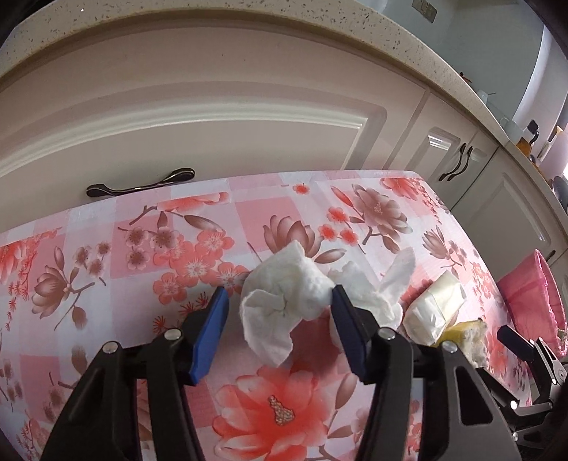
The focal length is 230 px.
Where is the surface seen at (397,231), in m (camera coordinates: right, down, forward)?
(0.130, 0.001, 0.236)

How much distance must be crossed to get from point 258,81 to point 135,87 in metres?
0.111

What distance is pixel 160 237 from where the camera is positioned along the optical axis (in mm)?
162

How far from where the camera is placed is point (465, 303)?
0.194 m

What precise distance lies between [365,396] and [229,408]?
93mm

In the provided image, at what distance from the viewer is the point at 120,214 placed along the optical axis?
165 mm

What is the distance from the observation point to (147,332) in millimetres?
117

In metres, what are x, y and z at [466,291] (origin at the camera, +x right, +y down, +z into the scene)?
(0.231, 0.075, 0.206)

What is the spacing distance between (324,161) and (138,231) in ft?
0.791

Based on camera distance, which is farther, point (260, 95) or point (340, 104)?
point (340, 104)

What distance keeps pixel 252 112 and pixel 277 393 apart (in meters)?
0.237

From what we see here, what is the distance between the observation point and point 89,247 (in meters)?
0.137

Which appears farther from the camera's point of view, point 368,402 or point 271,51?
point 271,51

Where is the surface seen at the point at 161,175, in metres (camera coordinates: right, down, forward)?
(-0.132, -0.061, 0.213)

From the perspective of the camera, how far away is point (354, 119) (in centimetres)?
25.2

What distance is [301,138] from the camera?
250 mm

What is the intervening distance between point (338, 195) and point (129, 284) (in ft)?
0.726

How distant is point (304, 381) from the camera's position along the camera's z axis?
122mm

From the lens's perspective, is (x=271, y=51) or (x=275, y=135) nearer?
(x=271, y=51)

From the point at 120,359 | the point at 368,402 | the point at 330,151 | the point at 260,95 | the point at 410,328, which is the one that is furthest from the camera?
the point at 330,151

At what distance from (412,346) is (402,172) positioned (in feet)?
1.129

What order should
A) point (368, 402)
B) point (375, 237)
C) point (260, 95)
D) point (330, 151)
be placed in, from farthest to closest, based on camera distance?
1. point (330, 151)
2. point (375, 237)
3. point (260, 95)
4. point (368, 402)

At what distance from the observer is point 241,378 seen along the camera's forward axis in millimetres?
116
